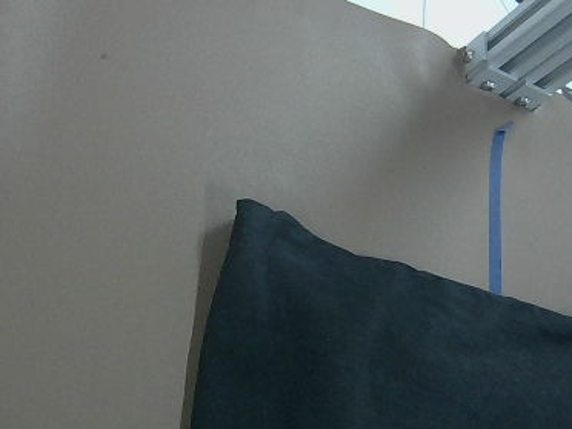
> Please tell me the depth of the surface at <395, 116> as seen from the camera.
49.0 cm
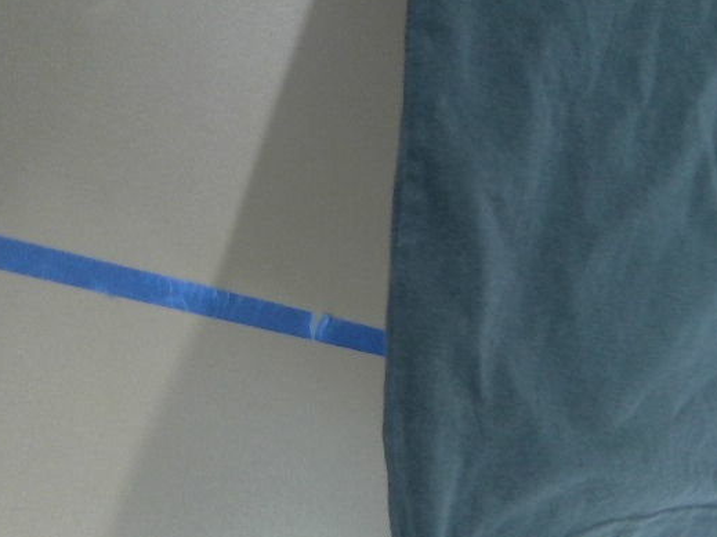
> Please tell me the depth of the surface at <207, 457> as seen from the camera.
22.8 cm
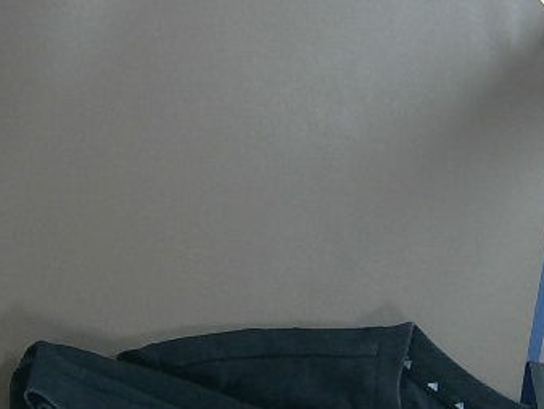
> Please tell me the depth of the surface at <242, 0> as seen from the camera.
41.5 cm
